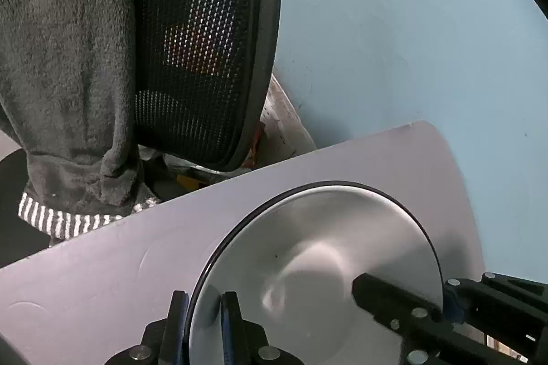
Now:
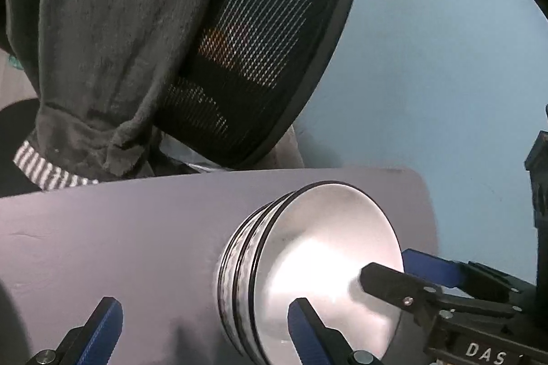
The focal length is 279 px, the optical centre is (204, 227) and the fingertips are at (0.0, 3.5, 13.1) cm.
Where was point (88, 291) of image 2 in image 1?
[88, 343]
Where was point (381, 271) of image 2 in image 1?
[371, 284]
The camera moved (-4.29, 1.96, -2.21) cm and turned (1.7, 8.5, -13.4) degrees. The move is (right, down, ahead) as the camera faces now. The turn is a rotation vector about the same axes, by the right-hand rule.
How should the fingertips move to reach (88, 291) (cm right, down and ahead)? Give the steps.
In image 1: (88, 343)
Lens distortion: too large to triangulate
Depth: about 17.9 cm
Right of the camera: about -8.1 cm
Down from the camera: about 4.5 cm
From the fingertips = (right, down, depth) - fingertips = (-8.1, 4.5, 17.9) - (0.0, 3.5, 13.1) = (-8.1, 1.0, 4.8) cm
Is that point where the fingertips would close? no
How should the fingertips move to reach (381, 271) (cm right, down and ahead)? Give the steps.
In image 1: (371, 284)
Lens distortion: too large to triangulate
Depth: about 12.8 cm
Right of the camera: about 9.6 cm
Down from the camera: about 2.4 cm
From the fingertips = (right, down, depth) - fingertips = (9.6, 2.4, 12.8) - (0.0, 3.5, 13.1) = (9.6, -1.1, -0.3) cm
Is that point where the fingertips would close? no
